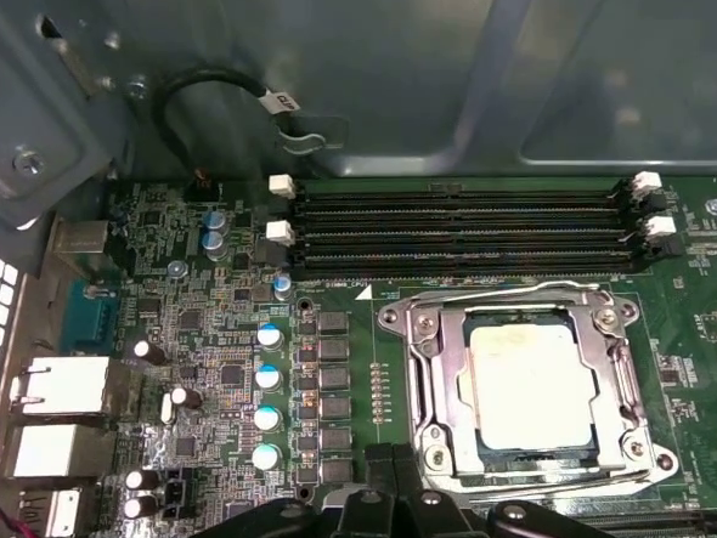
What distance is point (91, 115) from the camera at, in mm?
137

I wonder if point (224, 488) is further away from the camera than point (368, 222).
no

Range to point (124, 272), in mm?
181

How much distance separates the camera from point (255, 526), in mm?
99

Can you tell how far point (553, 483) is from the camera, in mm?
160

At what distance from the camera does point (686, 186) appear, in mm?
213

